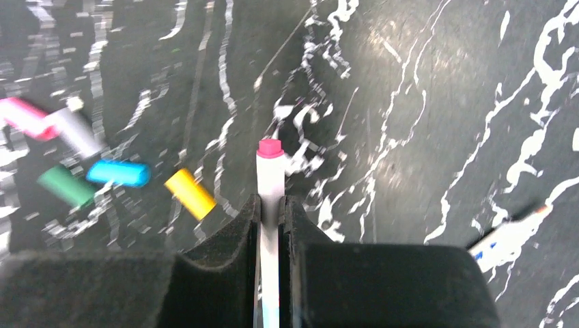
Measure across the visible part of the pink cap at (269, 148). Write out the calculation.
True span ≈ 1.1 cm
Opposite edges: (258, 148), (281, 148)
Span in the image = 281 − 258 = 23 px
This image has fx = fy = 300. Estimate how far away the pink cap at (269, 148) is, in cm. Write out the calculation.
Depth = focal length × true span ÷ span in the image = 300 × 1.1 ÷ 23 = 14.3 cm
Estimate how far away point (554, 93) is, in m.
0.137
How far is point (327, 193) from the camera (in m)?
0.173
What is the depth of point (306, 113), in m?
0.157
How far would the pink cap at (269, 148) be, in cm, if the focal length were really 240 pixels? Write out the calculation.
Depth = focal length × true span ÷ span in the image = 240 × 1.1 ÷ 23 = 11.5 cm
